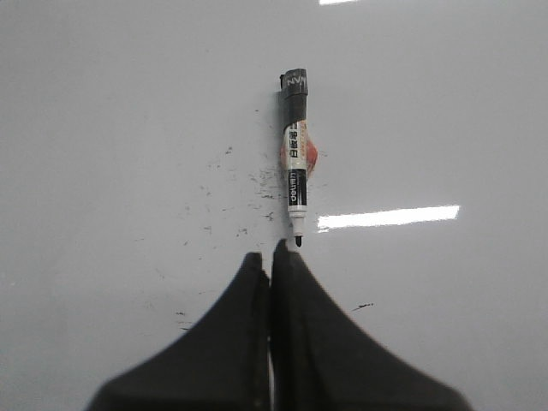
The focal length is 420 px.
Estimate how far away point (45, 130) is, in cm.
35.6
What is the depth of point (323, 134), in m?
0.348
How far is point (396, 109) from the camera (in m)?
0.348
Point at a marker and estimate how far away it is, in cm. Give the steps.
Pixel: (294, 80)
Endpoints: (293, 69), (297, 245)
Apparent span = sqrt((297 - 293)^2 + (245 - 69)^2) = 176 px
True span ≈ 13.8 cm
Depth = focal length * true span / apparent span = 420 * 13.8 / 176 = 32.9 cm
